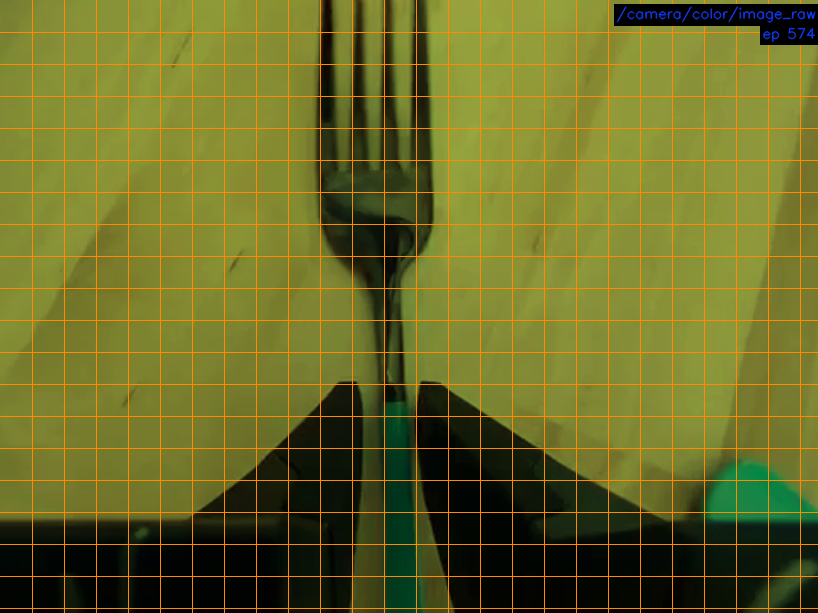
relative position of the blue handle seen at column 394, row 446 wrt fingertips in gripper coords 0.1 cm to the left, 0.1 cm down and 1.4 cm back
